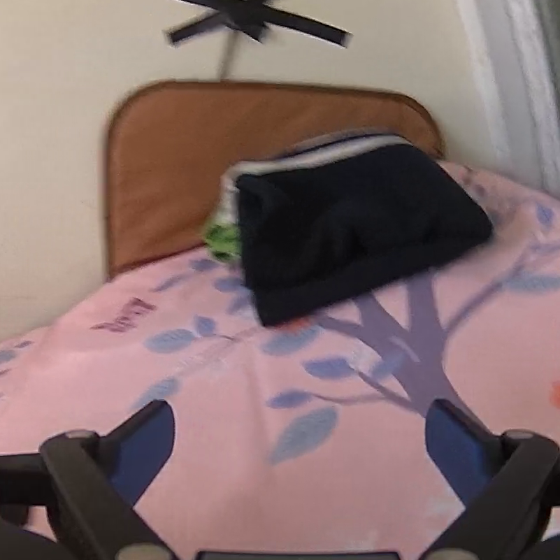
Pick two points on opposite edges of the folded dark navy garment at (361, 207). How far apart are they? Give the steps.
Actual span ≈ 19.1 cm
Edges: (221, 258), (450, 175)
Apparent span = √((450 - 221)² + (258 - 175)²) = 244 px
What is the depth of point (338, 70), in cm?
48.7
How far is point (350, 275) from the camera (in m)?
0.33
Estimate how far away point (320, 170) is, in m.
0.40
